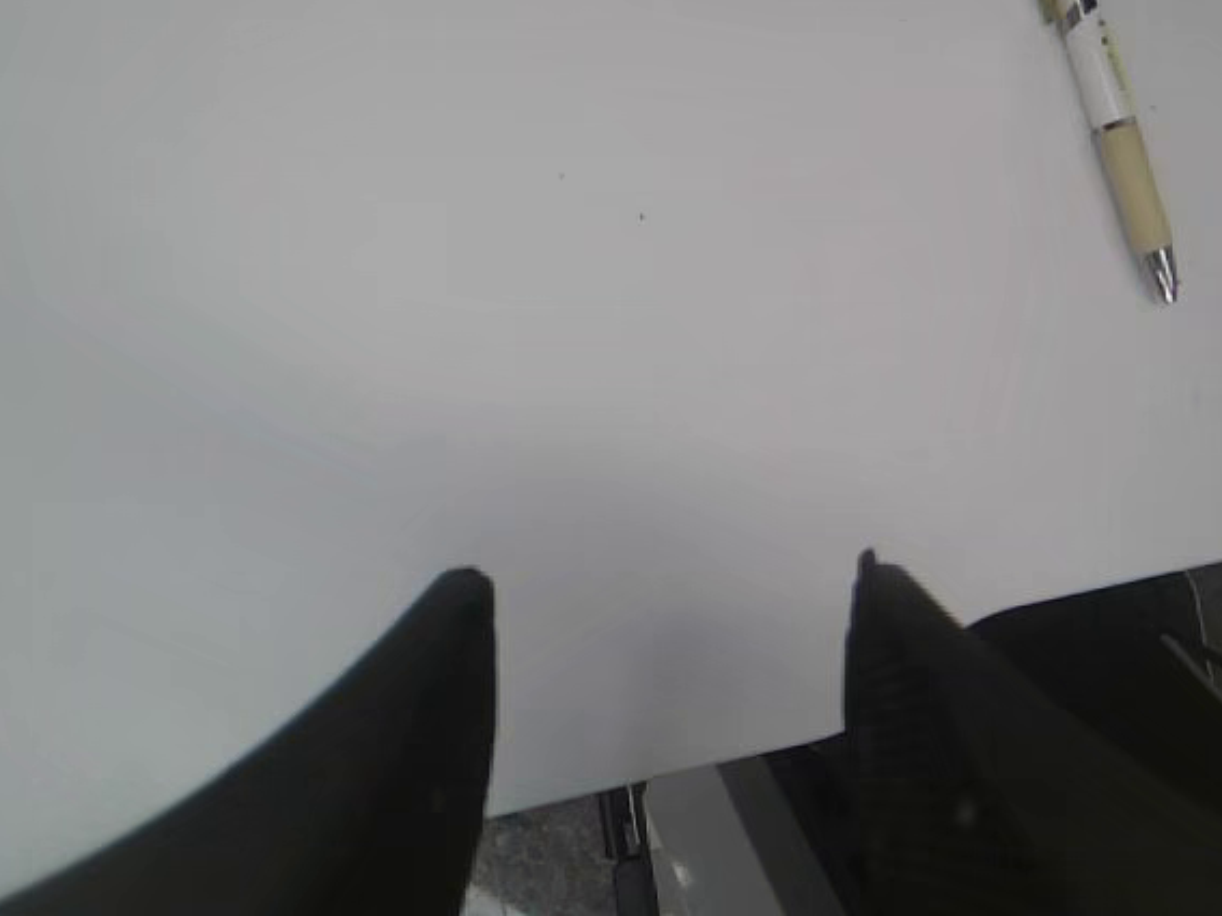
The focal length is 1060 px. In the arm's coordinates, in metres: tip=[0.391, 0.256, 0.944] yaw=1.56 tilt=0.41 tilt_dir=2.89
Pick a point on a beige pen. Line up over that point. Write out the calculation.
Beige pen: at (1098, 63)
Spot straight below the gripper: (599, 493)
Error right in the picture ~ 0.143 m
Error up in the picture ~ 0.126 m
Picture right, in the arm's axes = (cos(yaw), sin(yaw)) = (cos(1.56), sin(1.56)) = (0.011, 1.000)
Picture up, in the arm's axes = (-sin(yaw), cos(yaw)) = (-1.000, 0.011)
Move = error right * picture right + error up * picture up = 0.143 * (0.011, 1.000) + 0.126 * (-1.000, 0.011) = (-0.124, 0.144) m
New position = tip + move = (0.391, 0.256) + (-0.124, 0.144) = (0.267, 0.400) m
Length of the move = sqrt((-0.124)**2 + 0.144**2) = 0.190 m
Lined up before moving (within 0.02 m)? 0.190 >= 0.02, so no
